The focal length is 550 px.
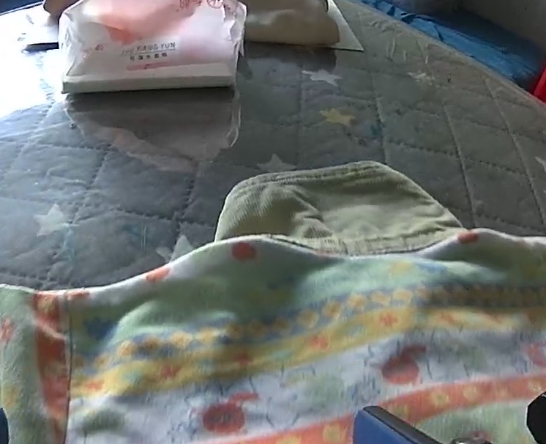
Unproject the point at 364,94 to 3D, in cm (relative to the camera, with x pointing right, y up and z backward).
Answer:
(6.9, 9.4, -39.0)

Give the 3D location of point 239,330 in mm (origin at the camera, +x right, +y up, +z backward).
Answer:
(-12, -40, -196)

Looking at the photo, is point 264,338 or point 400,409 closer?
point 400,409

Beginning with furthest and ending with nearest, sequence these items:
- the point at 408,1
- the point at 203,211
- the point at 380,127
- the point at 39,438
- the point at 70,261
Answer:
the point at 408,1
the point at 380,127
the point at 203,211
the point at 70,261
the point at 39,438

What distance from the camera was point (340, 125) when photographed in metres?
0.351

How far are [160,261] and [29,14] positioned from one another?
1.201 ft

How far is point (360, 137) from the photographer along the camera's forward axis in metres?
0.344

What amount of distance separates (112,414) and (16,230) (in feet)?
0.432

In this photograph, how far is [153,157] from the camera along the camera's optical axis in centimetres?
30.4

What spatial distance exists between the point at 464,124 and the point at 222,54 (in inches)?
7.05

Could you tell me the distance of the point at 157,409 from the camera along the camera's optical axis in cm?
17.0

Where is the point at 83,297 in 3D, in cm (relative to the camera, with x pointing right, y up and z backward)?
(-7.3, -2.9, -20.0)

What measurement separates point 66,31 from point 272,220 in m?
0.212

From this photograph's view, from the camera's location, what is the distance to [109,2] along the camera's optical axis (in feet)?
1.097

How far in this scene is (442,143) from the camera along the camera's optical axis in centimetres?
35.4

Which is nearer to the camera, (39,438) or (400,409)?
(39,438)

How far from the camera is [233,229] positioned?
0.808ft

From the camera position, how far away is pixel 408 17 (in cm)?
137.2

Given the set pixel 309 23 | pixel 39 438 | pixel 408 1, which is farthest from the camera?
pixel 408 1

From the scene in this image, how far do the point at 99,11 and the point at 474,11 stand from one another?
1.509 metres

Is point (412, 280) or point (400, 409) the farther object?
point (412, 280)

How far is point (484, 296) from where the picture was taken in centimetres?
22.6

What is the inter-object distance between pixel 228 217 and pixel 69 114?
0.156 meters
